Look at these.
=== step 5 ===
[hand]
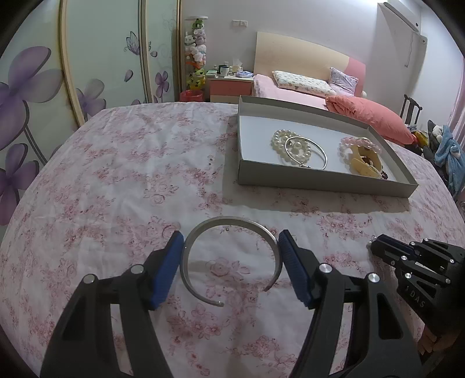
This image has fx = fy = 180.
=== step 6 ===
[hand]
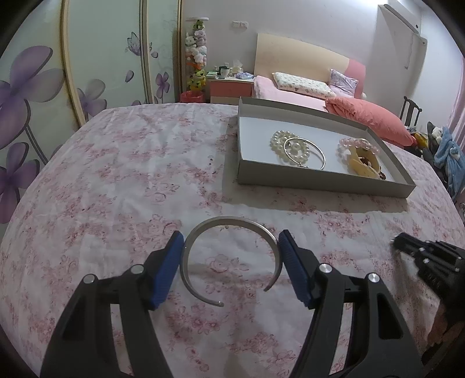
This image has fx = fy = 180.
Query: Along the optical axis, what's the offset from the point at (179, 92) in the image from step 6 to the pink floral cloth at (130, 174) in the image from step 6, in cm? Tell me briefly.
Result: Approximately -165.8 centimetres.
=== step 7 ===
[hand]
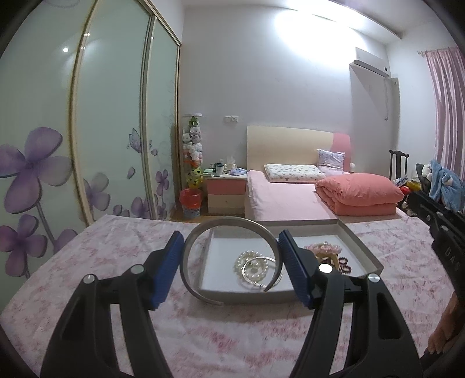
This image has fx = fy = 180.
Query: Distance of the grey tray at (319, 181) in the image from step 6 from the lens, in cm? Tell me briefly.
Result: 19.3 centimetres, roughly.
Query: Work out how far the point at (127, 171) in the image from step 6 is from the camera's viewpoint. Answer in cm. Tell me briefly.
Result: Approximately 20.6 centimetres.
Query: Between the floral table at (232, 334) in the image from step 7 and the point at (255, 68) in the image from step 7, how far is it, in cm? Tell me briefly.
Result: Around 246.1 centimetres.
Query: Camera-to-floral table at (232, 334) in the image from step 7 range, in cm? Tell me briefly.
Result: Its depth is about 17.5 centimetres.
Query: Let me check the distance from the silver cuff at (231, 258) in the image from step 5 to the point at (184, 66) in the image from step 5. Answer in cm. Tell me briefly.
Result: That's roughly 214.9 centimetres.
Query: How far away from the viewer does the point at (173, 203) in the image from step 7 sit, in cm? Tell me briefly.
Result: That's 213.0 centimetres.
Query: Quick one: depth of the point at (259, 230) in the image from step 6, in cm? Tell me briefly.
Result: The depth is 12.3 centimetres.
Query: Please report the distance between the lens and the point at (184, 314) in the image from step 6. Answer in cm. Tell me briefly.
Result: Somewhere near 10.8 centimetres.
